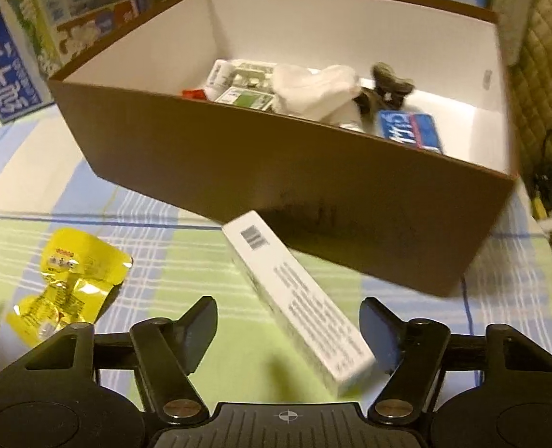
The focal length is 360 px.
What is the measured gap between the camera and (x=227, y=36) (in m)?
0.42

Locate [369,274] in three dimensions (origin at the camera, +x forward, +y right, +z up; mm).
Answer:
(245, 65, -36)

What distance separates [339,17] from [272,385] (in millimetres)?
354

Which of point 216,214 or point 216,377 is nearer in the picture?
point 216,377

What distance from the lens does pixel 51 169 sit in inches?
14.01

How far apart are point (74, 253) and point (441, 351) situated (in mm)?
269

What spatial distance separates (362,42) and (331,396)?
34.4 centimetres

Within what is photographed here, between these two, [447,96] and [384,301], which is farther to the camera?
[447,96]

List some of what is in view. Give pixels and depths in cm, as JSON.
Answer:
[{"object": "brown open box", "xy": [289, 174], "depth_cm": 19.9}, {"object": "blue packet", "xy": [409, 131], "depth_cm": 28.1}, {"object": "blue milk carton", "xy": [43, 25], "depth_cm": 34.8}, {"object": "crumpled yellow snack packet", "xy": [67, 290], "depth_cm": 24.1}, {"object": "white cloth", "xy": [318, 92], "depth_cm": 28.1}, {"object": "long white medicine box", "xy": [303, 299], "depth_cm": 19.8}]

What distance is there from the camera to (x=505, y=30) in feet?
1.06

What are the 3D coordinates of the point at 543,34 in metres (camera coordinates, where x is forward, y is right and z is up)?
(0.412, 0.438, 0.312)

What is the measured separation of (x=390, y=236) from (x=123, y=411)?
175 millimetres

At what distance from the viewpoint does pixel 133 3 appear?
1.213 ft

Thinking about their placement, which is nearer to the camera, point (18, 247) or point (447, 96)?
point (18, 247)

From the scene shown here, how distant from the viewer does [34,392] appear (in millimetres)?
54

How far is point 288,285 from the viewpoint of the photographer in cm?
20.5

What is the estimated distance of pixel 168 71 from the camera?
379mm

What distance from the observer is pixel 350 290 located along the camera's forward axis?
9.44 inches
